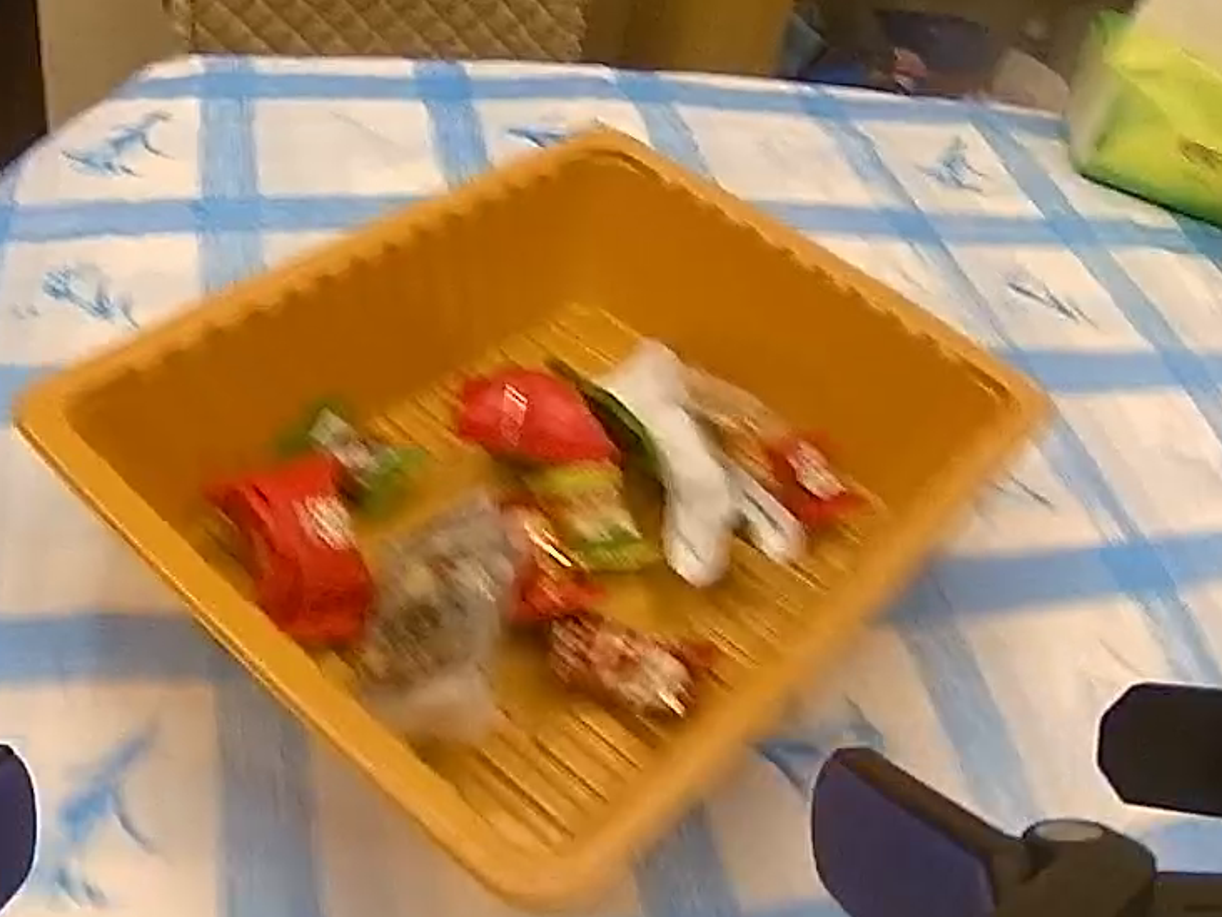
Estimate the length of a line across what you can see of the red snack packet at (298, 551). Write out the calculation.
Actual size ≈ 5.9 cm
Edge pixels: (270, 468), (330, 645)
Apparent size = √((330 − 270)² + (645 − 468)²) = 187 px
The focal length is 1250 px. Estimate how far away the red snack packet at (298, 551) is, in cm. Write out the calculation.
Depth = focal length × actual size / apparent size = 1250 × 5.9 / 187 = 39.4 cm
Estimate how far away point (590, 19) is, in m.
1.47
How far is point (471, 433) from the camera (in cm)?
40.2
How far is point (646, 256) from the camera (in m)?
0.48
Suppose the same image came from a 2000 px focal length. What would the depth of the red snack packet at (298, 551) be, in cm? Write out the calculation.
Depth = focal length × actual size / apparent size = 2000 × 5.9 / 187 = 63.1 cm
